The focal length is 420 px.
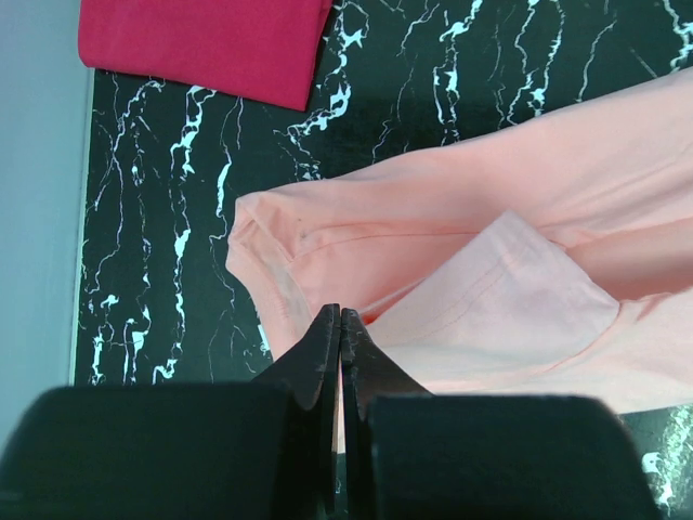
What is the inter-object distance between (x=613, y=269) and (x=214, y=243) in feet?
1.081

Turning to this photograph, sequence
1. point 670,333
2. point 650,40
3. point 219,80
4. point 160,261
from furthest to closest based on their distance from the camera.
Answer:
point 160,261
point 219,80
point 650,40
point 670,333

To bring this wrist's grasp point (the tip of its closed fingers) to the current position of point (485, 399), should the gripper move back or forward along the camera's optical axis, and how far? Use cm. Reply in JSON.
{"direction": "back", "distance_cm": 11.5}

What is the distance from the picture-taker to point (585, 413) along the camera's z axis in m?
0.033

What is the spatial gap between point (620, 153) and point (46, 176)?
0.508 m

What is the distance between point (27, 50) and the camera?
0.379m

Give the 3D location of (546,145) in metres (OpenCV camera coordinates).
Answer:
(0.147, -0.088, 0.311)

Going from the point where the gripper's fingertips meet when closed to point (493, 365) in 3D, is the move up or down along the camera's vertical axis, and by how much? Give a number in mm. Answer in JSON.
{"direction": "down", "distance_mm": 50}

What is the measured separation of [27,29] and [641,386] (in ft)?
1.912

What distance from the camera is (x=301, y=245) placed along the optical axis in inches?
14.01

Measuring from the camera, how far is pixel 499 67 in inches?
12.61

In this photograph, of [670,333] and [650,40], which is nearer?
[670,333]

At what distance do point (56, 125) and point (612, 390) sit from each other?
53.9 cm

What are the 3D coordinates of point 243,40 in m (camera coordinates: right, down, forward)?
(-0.087, -0.185, 0.346)

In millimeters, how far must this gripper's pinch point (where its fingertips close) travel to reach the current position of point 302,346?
46

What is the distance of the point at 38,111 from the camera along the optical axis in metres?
0.396

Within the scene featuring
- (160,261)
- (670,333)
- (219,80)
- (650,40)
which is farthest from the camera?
(160,261)

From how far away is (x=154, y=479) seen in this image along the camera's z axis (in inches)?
1.19

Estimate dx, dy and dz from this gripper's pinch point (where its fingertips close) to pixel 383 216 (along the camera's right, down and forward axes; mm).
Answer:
(31, -58, 190)

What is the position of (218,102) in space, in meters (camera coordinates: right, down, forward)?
(-0.116, -0.144, 0.374)

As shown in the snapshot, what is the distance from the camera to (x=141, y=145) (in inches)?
15.55

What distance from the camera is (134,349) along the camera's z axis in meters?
0.417

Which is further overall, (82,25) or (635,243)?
(82,25)

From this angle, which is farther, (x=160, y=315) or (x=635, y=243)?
(x=160, y=315)

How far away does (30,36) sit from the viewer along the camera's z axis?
1.248 feet

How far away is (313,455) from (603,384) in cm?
31.2

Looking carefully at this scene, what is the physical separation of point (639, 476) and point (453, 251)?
12.26 inches
